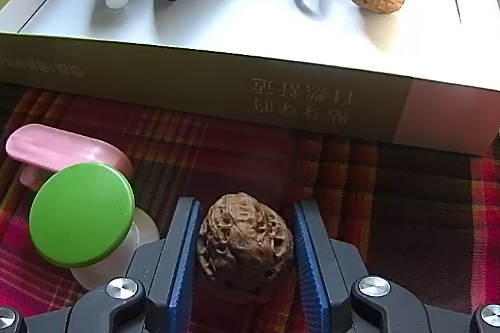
With image x growing to the right, if the target is the pink clip and the gripper is at the brown walnut, is the error (target x minus gripper x) positive or negative?
A: positive
B: negative
B
Which side of the brown walnut is the midpoint between the brown walnut and the pink clip, right or left?
A: right
B: left
B
